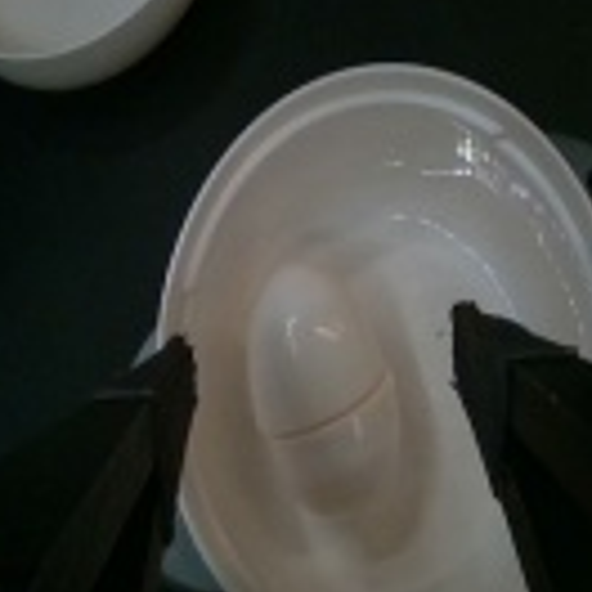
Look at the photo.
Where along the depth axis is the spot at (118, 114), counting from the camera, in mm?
I'd say 261 millimeters.
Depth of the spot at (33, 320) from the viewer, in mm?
Depth: 249 millimeters.
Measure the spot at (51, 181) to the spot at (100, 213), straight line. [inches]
About 0.9 inches, straight-line.
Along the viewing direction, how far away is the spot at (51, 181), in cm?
About 25.9 centimeters.
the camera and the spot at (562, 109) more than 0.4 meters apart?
no
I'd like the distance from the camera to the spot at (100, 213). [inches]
Maybe 10.0 inches.
